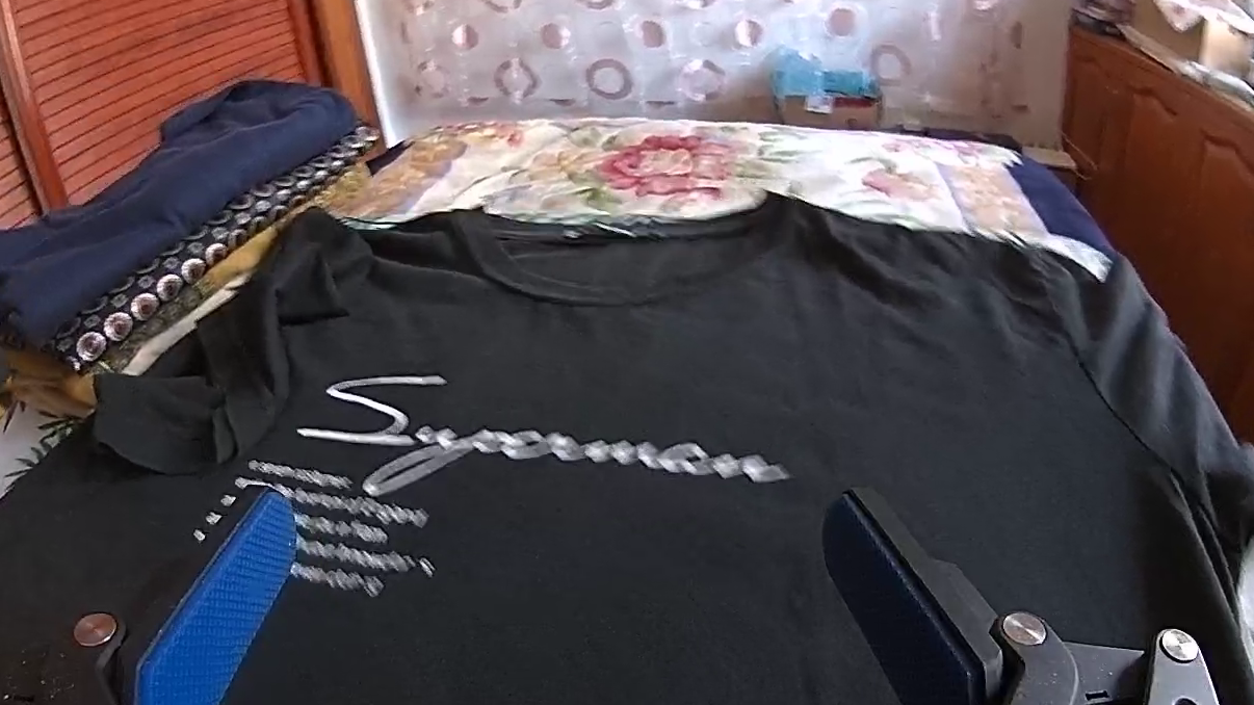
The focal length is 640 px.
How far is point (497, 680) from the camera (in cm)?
18.6
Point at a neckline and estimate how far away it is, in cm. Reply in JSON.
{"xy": [583, 293], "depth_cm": 37.7}
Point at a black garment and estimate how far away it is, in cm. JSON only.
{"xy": [560, 683], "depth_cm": 18.3}
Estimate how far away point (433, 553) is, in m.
0.23
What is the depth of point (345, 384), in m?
0.33
